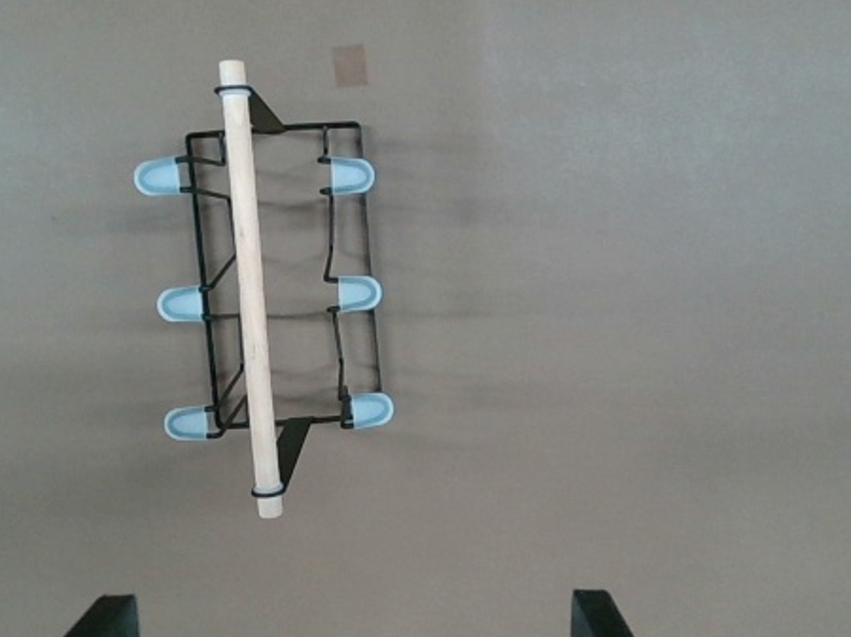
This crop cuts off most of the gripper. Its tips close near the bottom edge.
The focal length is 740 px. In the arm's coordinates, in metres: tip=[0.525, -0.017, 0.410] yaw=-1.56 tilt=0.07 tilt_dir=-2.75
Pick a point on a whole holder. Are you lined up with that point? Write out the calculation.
Whole holder: pixel (252, 314)
Going straight down, the gripper lands at: (377, 326)
Gap right in the picture: about -0.065 m
Gap up in the picture: about 0.036 m
Picture right, in the arm's axes = (cos(yaw), sin(yaw)) = (cos(-1.56), sin(-1.56)) = (0.011, -1.000)
Picture up, in the arm's axes = (-sin(yaw), cos(yaw)) = (1.000, 0.011)
Move = gap right * picture right + gap up * picture up = -0.065 * (0.011, -1.000) + 0.036 * (1.000, 0.011) = (0.035, 0.065) m
Goal = tip + move = (0.525, -0.017) + (0.035, 0.065) = (0.560, 0.048) m
Distance to move = sqrt(0.035^2 + 0.065^2) = 0.074 m
Lined up (within 0.02 m)? 0.074 >= 0.02, so no
